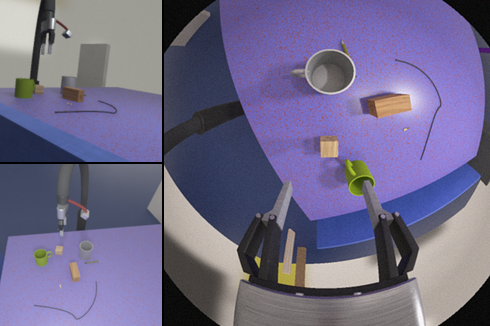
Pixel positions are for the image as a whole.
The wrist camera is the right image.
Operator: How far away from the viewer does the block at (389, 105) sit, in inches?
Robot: about 8.9 inches
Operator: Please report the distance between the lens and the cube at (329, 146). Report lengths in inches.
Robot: about 11.4 inches
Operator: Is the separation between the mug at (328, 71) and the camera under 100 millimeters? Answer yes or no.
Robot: no
